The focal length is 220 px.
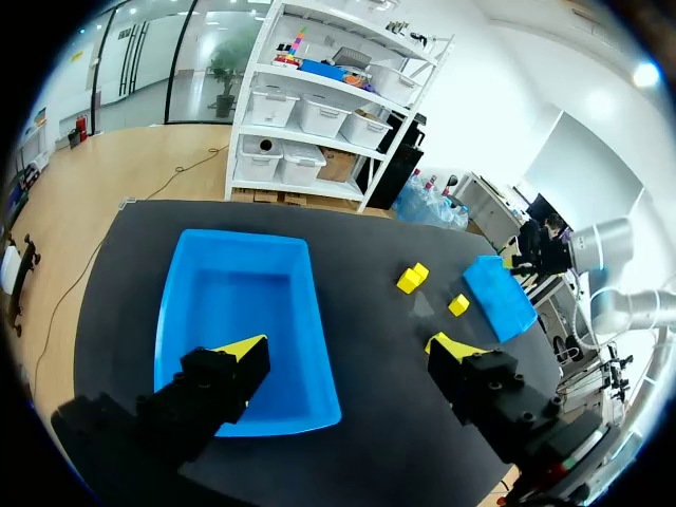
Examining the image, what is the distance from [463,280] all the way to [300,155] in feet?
4.430

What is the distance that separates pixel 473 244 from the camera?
72.0 cm

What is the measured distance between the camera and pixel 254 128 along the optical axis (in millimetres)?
1113

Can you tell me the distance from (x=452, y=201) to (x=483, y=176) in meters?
0.786

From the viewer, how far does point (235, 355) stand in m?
0.076

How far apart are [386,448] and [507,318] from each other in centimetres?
39.8

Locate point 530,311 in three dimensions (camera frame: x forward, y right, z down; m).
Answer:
(0.465, 0.523, 0.151)

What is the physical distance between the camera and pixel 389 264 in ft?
1.476

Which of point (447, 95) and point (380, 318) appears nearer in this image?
point (380, 318)

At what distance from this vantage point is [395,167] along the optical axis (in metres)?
1.781

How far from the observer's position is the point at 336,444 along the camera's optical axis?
0.195 m

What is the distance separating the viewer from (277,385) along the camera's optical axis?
0.724 ft

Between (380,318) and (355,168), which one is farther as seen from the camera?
(355,168)

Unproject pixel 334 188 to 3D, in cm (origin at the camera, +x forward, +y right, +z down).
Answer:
(175.5, -11.4, -57.0)

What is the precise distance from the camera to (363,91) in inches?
43.43

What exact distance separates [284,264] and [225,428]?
0.229m

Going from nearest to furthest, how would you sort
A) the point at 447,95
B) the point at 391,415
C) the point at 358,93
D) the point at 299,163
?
the point at 391,415 → the point at 358,93 → the point at 299,163 → the point at 447,95

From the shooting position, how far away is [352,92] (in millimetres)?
1095

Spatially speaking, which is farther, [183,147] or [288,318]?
[183,147]

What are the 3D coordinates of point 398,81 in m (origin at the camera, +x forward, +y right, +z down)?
(1.113, 0.337, -1.179)

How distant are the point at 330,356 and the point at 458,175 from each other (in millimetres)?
2791

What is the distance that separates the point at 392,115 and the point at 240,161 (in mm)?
1294

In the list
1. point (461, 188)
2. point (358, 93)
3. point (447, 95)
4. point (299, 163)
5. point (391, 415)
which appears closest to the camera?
point (391, 415)
